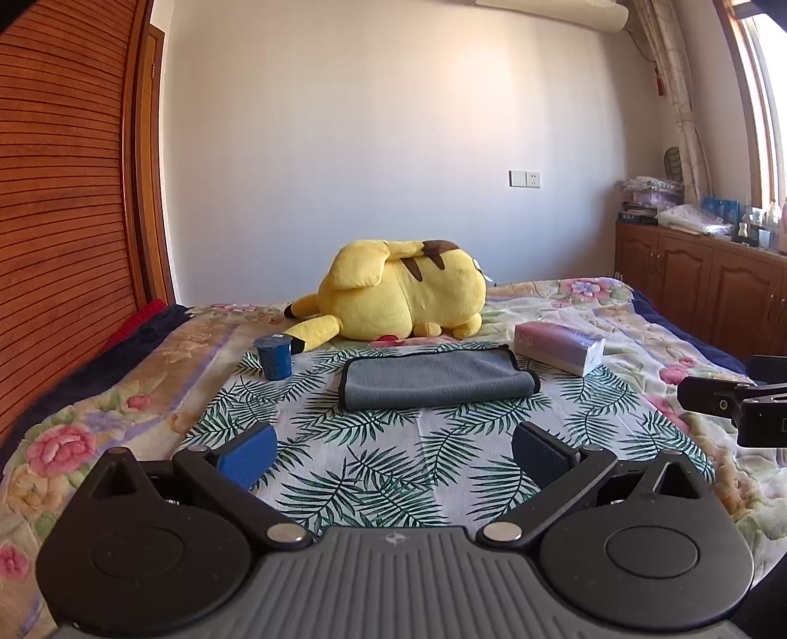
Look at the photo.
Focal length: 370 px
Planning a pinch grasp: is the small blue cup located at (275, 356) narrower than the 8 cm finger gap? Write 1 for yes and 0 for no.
1

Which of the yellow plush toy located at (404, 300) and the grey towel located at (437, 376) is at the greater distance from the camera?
The yellow plush toy.

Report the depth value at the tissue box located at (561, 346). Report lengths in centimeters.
57.8 cm.

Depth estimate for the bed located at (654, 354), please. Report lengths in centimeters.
65.9 cm.

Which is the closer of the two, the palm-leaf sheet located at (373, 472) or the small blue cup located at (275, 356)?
The palm-leaf sheet.

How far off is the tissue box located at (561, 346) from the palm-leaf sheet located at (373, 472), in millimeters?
386 mm.

